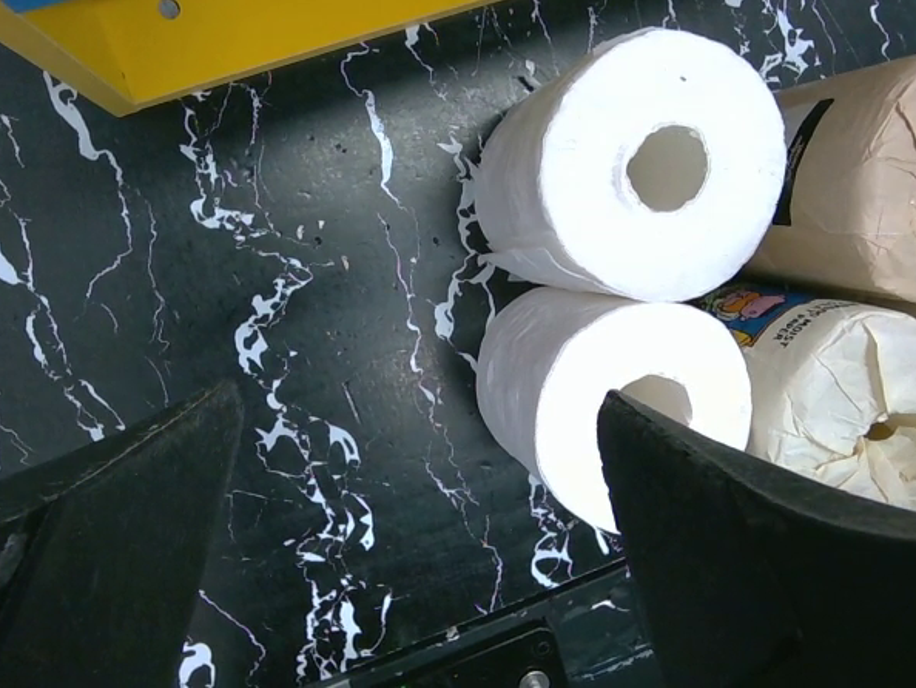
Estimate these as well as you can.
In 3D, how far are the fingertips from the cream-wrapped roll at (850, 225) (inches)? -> 8.8
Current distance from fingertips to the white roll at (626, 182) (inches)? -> 5.7
